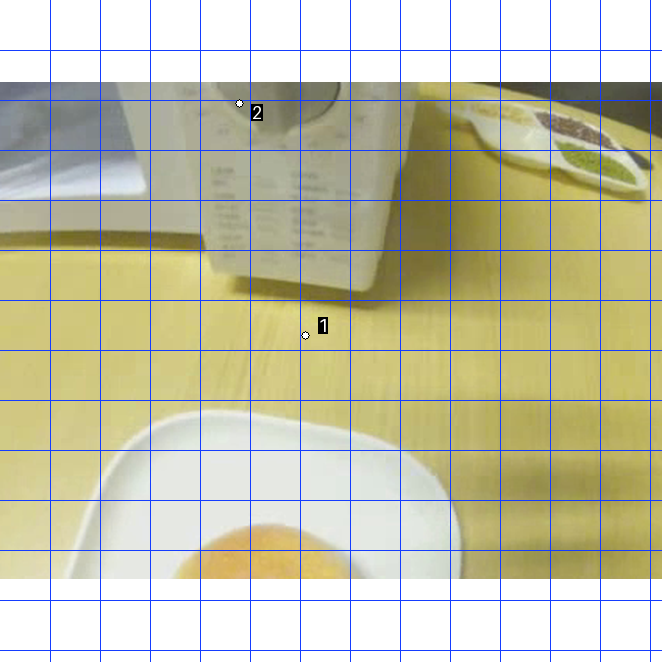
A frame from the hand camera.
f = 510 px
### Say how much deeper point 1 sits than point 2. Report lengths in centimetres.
8.8

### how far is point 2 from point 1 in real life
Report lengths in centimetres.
13.2

